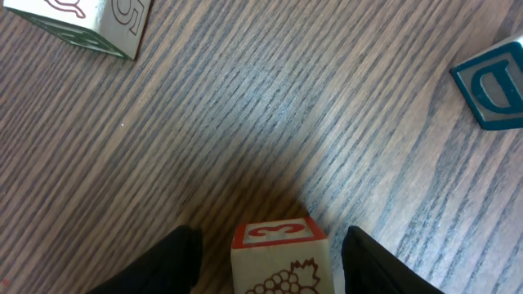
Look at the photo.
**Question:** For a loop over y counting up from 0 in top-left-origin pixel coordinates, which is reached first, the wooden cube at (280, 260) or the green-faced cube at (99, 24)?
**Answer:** the green-faced cube

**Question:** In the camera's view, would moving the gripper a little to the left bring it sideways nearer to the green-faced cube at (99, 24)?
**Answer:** yes

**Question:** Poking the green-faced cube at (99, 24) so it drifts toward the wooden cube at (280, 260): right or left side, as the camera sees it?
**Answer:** left

